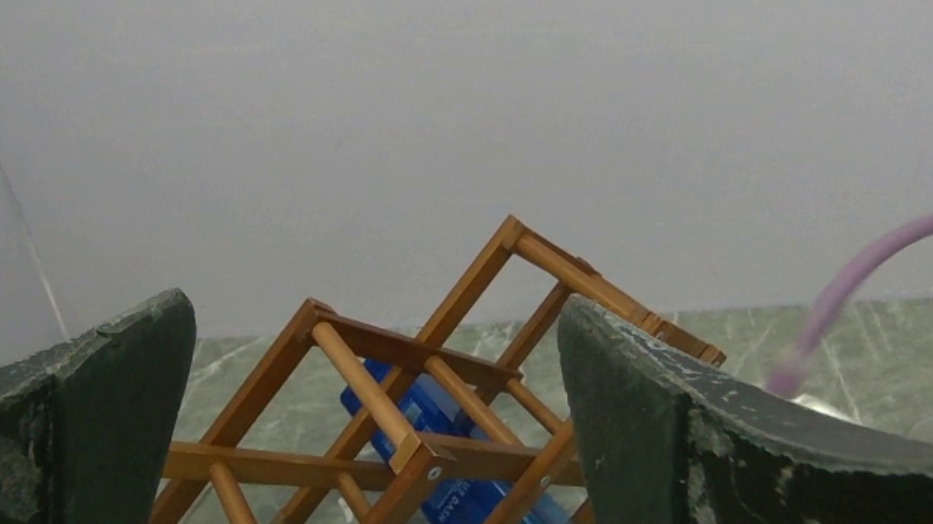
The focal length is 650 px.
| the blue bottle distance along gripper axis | 5.0cm |
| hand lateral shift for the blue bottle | Right by 4.6cm |
